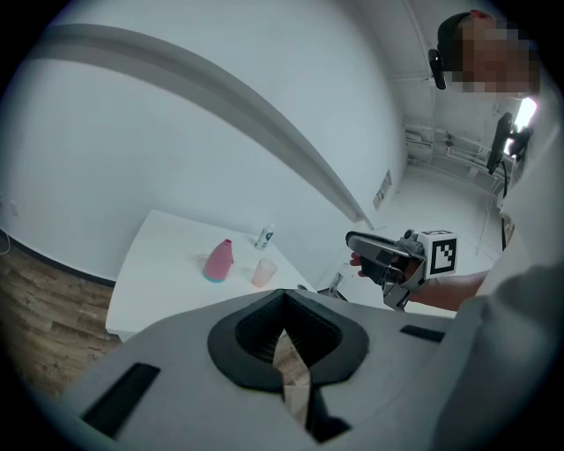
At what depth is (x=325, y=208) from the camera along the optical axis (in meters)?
1.33

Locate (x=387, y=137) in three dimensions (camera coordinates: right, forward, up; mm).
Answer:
(1245, 1166, 1052)

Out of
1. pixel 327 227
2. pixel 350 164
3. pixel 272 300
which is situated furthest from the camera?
pixel 327 227

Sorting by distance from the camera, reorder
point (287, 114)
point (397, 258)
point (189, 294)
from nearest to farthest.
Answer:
point (397, 258)
point (189, 294)
point (287, 114)

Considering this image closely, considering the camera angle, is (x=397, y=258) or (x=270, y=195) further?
(x=270, y=195)

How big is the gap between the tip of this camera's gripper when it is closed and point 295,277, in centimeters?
65.7

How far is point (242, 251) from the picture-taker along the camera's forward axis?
0.69m

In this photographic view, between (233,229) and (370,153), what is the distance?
1.46m

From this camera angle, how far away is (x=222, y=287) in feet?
1.32

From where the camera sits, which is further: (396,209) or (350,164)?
(396,209)

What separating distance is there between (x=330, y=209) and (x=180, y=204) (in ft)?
4.32

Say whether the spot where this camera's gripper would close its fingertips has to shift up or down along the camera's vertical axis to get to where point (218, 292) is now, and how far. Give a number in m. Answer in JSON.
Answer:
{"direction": "down", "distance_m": 0.160}

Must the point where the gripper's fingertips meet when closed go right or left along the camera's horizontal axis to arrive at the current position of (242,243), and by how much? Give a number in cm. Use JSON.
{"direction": "left", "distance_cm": 24.3}

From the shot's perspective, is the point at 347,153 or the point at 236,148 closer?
the point at 236,148

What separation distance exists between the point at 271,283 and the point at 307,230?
2.770 ft

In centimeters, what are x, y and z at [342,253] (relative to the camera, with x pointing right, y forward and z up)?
(99.9, 209.4, -45.9)

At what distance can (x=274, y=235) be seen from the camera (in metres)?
1.11

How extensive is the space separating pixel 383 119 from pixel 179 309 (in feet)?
6.78

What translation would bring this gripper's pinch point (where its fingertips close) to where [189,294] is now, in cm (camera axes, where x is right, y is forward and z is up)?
(-27.0, 19.3, -14.0)

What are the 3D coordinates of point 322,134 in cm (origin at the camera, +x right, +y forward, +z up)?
(26.0, 74.2, 59.4)

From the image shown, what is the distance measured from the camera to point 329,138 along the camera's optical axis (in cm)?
78.2

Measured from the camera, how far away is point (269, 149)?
2.533 feet

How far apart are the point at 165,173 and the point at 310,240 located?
135.9 cm

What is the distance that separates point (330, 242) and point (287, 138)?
4.474ft

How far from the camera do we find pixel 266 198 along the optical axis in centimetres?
92.2

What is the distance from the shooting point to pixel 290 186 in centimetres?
98.1

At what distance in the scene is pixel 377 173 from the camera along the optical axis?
134.8cm
